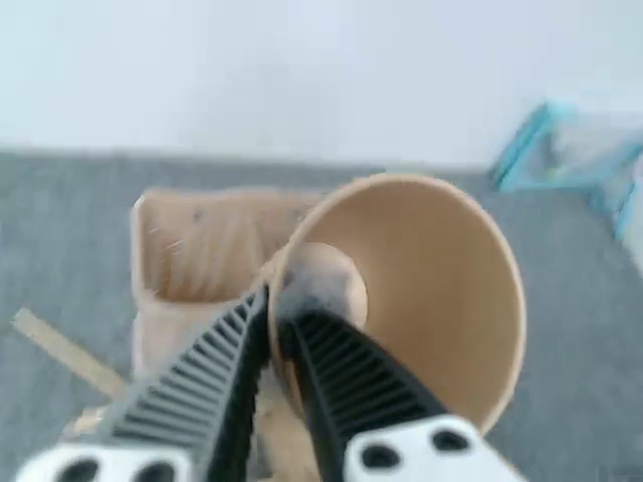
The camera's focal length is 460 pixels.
Going by depth from the camera, is the point at <41, 369> the nearer one relative to the point at <589, 101>?
=> Yes.
Of the point at <443, 137> and the point at <183, 418>, which is a longer way from the camera?
=> The point at <443, 137>.
Need depth of the point at <426, 425> from the camera. (in centimetres) Round it.
=> 8 cm.
How far is the point at <319, 368> from where the picture was taken? (in centimetres) Round it.
=> 10 cm.
Compute the depth of the point at <32, 158> in camera coordinates. (in centimetres) Round it.
=> 47 cm.
